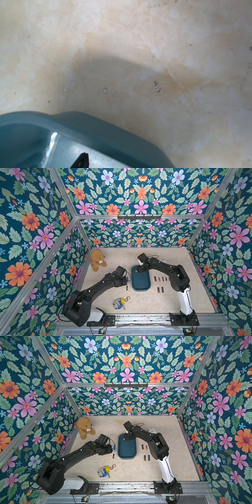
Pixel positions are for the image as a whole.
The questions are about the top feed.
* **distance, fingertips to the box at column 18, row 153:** 8.3cm.
